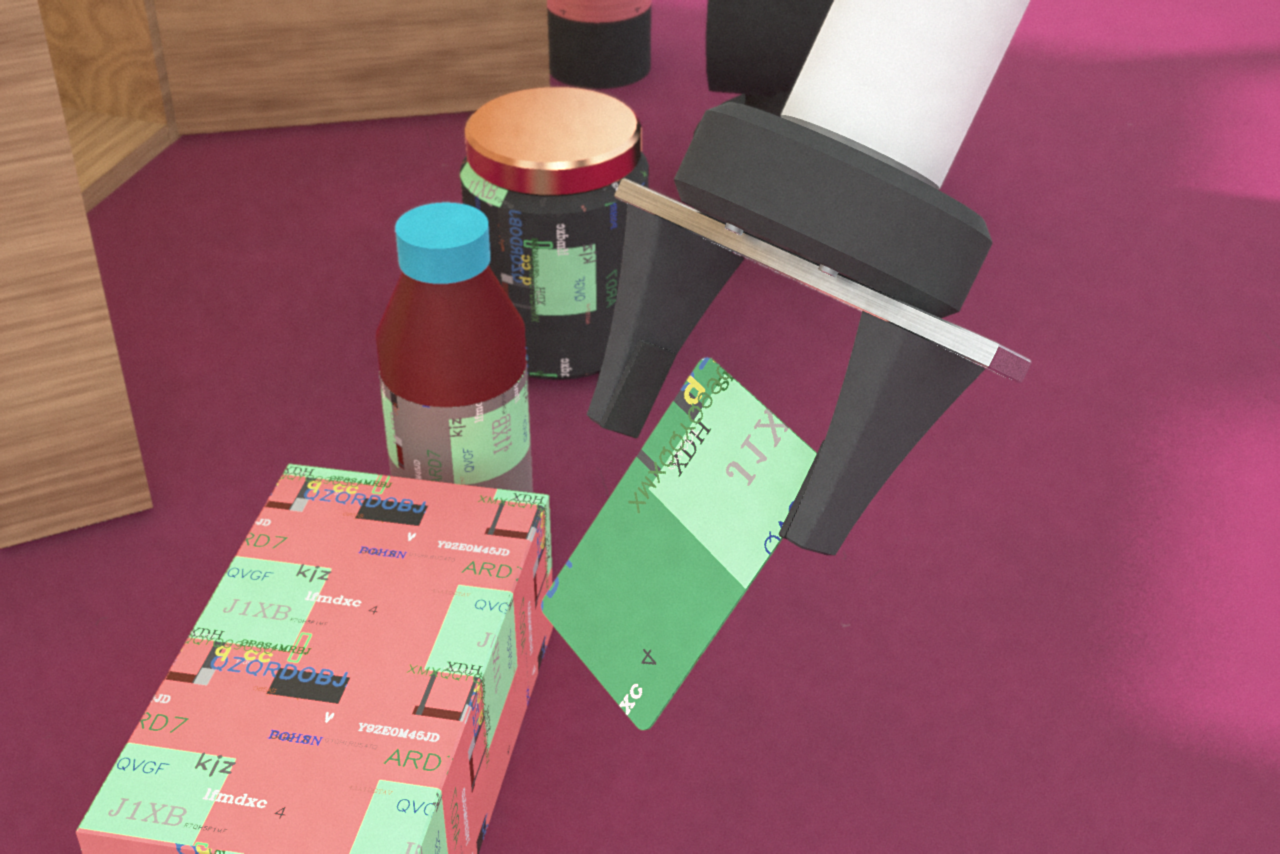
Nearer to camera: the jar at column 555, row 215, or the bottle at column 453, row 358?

The bottle

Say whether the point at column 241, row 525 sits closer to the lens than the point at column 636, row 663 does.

No

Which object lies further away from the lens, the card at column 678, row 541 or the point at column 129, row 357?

The point at column 129, row 357

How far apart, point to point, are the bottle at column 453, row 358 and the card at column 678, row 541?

13.9 centimetres

